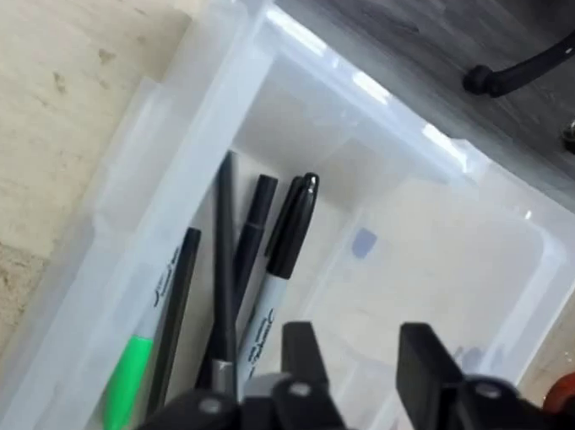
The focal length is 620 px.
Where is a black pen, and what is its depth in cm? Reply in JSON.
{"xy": [292, 225], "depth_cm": 29.4}
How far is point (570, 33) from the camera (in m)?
1.36
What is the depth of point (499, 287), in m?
0.26
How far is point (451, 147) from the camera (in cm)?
25.3
